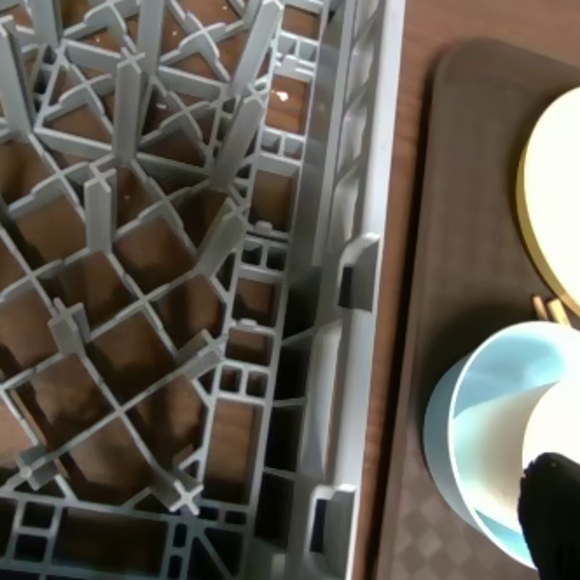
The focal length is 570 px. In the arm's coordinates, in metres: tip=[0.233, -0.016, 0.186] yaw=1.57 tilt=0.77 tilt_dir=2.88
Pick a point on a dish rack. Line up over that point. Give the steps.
Dish rack: pixel (32, 247)
Spot straight below the gripper: (145, 459)
Offset right in the image ≈ -0.063 m
Offset up in the image ≈ 0.103 m
Image right, in the arm's axes = (cos(yaw), sin(yaw)) = (cos(1.57), sin(1.57)) = (0.001, 1.000)
Image up, in the arm's axes = (-sin(yaw), cos(yaw)) = (-1.000, 0.001)
Move = offset right * image right + offset up * image up = -0.063 * (0.001, 1.000) + 0.103 * (-1.000, 0.001) = (-0.103, -0.063) m
Target = tip + move = (0.233, -0.016) + (-0.103, -0.063) = (0.130, -0.079) m
Length of the move = sqrt((-0.103)^2 + (-0.063)^2) = 0.121 m
Already lined up (within 0.02 m)? 0.121 >= 0.02, so no
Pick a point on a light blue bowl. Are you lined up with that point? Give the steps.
Light blue bowl: pixel (537, 352)
Spot straight below the gripper: (145, 459)
Offset right in the image ≈ 0.202 m
Offset up in the image ≈ 0.056 m
Image right, in the arm's axes = (cos(yaw), sin(yaw)) = (cos(1.57), sin(1.57)) = (0.001, 1.000)
Image up, in the arm's axes = (-sin(yaw), cos(yaw)) = (-1.000, 0.001)
Move = offset right * image right + offset up * image up = 0.202 * (0.001, 1.000) + 0.056 * (-1.000, 0.001) = (-0.056, 0.202) m
Target = tip + move = (0.233, -0.016) + (-0.056, 0.202) = (0.177, 0.186) m
Length of the move = sqrt((-0.056)^2 + 0.202^2) = 0.210 m
Lined up (within 0.02 m)? 0.210 >= 0.02, so no
